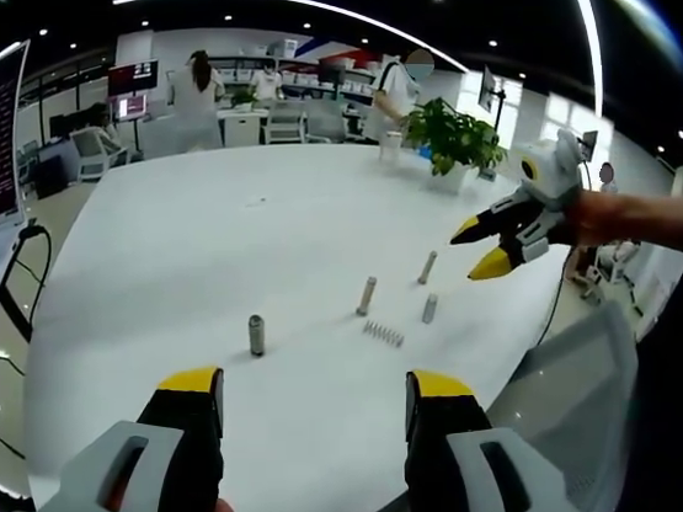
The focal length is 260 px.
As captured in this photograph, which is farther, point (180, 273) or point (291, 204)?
point (291, 204)

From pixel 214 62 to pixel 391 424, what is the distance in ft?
19.404

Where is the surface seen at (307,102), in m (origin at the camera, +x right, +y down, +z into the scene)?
(-0.296, -1.428, 2.114)

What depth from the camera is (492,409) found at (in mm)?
245

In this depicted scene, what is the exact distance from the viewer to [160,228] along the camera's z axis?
42.3 centimetres

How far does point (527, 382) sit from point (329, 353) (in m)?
0.297

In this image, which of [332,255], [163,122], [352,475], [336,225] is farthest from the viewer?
[163,122]

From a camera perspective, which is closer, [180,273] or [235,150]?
[180,273]

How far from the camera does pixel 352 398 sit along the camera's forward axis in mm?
239

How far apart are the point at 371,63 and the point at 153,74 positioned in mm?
5070

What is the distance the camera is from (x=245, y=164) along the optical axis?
2.655 ft

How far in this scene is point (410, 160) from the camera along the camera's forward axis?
50.03 inches

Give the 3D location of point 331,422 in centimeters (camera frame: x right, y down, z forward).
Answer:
(-0.6, 16.0, 21.3)

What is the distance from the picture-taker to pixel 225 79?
401.6cm

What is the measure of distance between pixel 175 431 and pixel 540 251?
31.7cm

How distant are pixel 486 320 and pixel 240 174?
2.407 ft

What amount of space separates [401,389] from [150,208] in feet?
2.012

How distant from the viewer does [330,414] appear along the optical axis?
0.220 metres

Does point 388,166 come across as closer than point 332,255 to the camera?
No

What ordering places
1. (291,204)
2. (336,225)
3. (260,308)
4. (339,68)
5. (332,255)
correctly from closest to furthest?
(260,308) → (332,255) → (336,225) → (291,204) → (339,68)

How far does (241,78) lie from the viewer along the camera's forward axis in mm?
4190

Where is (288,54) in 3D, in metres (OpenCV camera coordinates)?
(-1.055, -4.414, 4.374)

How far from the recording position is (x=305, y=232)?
19.32 inches
